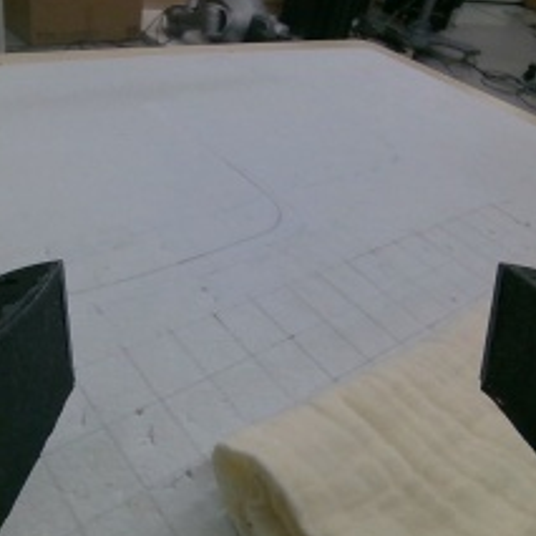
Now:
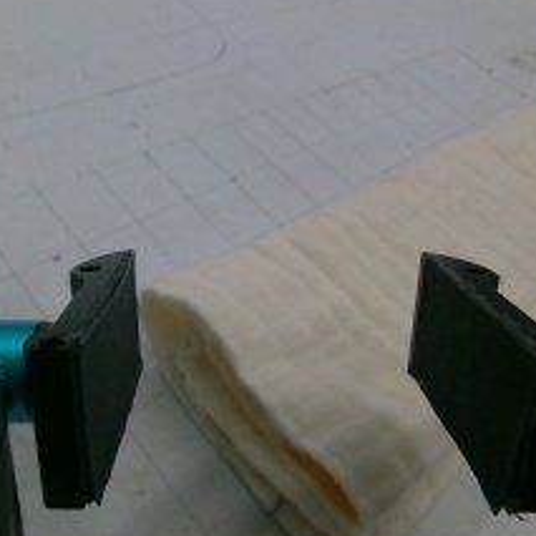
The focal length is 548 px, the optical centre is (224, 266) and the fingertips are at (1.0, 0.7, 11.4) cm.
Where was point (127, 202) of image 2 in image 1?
[199, 360]
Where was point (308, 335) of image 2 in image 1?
[362, 490]
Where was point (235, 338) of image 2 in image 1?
[297, 492]
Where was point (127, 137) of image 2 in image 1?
[198, 300]
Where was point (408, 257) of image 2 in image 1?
[456, 414]
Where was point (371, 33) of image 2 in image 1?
[411, 195]
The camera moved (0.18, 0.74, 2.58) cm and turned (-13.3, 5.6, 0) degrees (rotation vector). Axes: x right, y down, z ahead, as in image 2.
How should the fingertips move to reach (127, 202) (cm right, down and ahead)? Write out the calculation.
Same point in image 1: (199, 360)
Lens distortion: small
Without the rotation = (199, 360) rotated by (13.3, -5.6, 0) degrees = (145, 232)
Parallax in y = 232 − 202 = 30 px
Pixels from centre = 232 − 266 = -34 px
Depth = (focal length × move down − pixels from centre × move ahead) ÷ parallax = (548 × 0.74 − (-34) × 2.58) ÷ 30 = (405.52 − (-87.72)) ÷ 30 = 493.24 ÷ 30 = 16.4 cm
Right of the camera = (x − centre x) × depth ÷ focal length = (127 − 224) × 16.4 ÷ 548 = -2.9 cm
Down from the camera = (y − centre y) × depth ÷ focal length = (202 − 266) × 16.4 ÷ 548 = -1.9 cm
From the fingertips = (right, down, depth) − fingertips = (-2.9, -1.9, 16.4) − (1.0, 0.7, 11.4) = (-3.9, -2.6, 5.0) cm
Between the fingers? no
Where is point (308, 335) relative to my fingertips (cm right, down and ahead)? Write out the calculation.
Same point in image 1: (362, 490)
Lens distortion: small, but the point shifts too little to triangulate reliably
Depth by eye ≈ 12.7 cm
Right of the camera = (x − centre x) × depth ÷ focal length = (308 − 224) × 12.7 ÷ 548 = 1.9 cm
Down from the camera = (y − centre y) × depth ÷ focal length = (335 − 266) × 12.7 ÷ 548 = 1.6 cm
From the fingertips = (right, down, depth) − fingertips = (1.9, 1.6, 12.7) − (1.0, 0.7, 11.4) = (0.9, 0.9, 1.3) cm
Between the fingers? maybe
